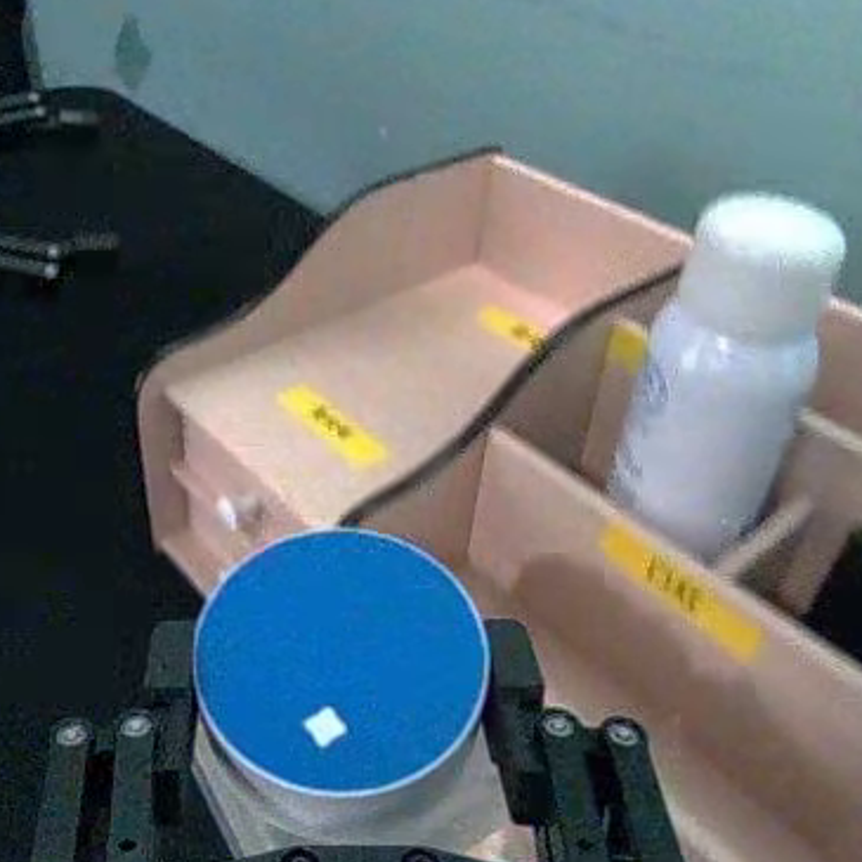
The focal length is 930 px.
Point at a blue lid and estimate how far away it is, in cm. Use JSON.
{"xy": [341, 645], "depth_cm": 14.8}
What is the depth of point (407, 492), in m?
0.289
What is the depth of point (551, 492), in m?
0.285
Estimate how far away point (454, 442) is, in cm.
30.0
